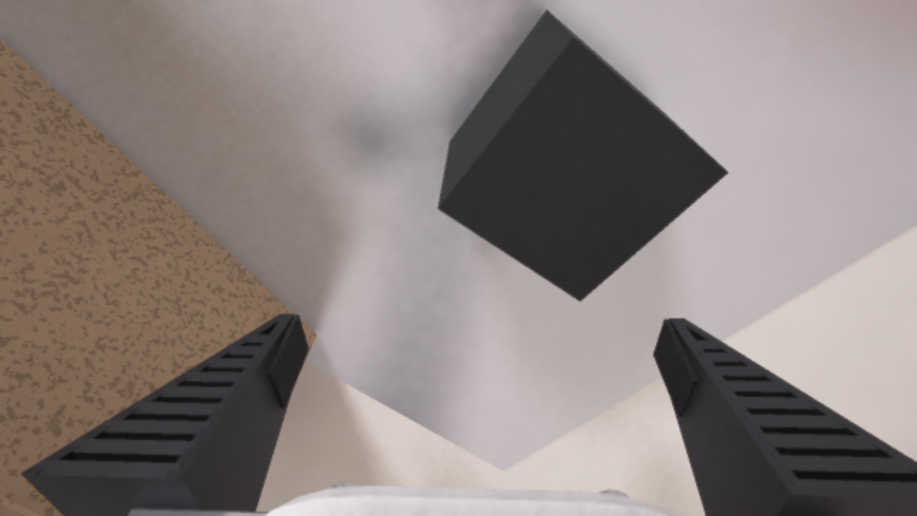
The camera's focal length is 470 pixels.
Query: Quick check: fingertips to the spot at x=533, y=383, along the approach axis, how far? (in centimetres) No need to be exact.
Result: Approximately 5 centimetres.
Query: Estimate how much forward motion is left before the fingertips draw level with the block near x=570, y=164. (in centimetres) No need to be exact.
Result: Approximately 1 centimetre.
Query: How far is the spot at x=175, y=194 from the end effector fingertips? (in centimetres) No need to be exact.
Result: Approximately 12 centimetres.
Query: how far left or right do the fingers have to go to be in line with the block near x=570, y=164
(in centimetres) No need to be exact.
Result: 2 centimetres right.
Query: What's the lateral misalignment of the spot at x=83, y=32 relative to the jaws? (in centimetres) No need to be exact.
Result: 11 centimetres left.
